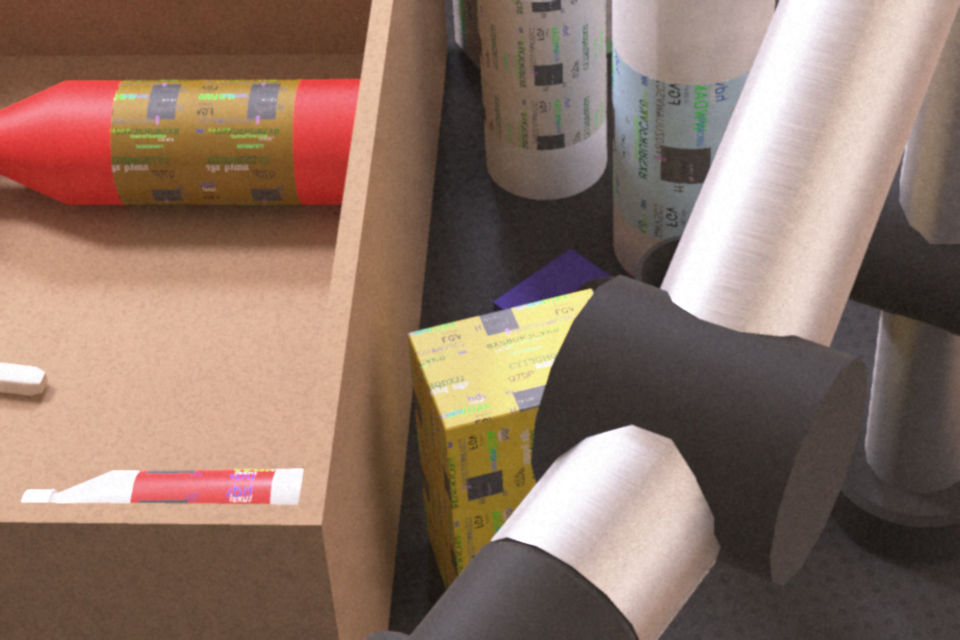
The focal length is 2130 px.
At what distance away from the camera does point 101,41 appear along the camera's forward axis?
56.21 inches

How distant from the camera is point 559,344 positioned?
1.006 meters

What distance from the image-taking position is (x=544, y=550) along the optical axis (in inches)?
23.06

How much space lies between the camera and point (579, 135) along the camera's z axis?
50.64 inches

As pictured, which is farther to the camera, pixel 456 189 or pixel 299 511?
pixel 456 189

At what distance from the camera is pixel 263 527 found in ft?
2.797

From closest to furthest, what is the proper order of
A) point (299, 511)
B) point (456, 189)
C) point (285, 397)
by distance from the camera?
point (299, 511), point (285, 397), point (456, 189)

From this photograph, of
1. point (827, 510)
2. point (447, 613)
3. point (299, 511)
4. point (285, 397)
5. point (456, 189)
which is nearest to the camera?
point (447, 613)

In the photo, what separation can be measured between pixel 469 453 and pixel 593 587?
1.333 feet

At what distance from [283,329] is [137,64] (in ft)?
0.927

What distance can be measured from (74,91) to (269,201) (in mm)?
135

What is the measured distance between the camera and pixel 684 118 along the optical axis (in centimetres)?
115.8

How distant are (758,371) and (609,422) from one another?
0.147 feet

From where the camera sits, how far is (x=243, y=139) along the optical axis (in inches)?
49.83

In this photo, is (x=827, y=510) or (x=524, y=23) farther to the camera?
(x=524, y=23)

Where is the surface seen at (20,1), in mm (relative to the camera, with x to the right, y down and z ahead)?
(-304, -211, 1408)

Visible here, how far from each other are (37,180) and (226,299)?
14.3 cm

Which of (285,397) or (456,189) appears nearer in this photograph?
(285,397)

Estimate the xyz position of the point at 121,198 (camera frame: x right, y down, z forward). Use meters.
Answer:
(-0.218, -0.074, 1.295)

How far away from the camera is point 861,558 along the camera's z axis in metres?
1.103

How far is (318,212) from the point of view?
1.312 metres

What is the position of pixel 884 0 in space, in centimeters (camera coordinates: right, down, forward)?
(12.5, -9.8, 65.5)

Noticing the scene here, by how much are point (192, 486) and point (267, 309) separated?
236 mm
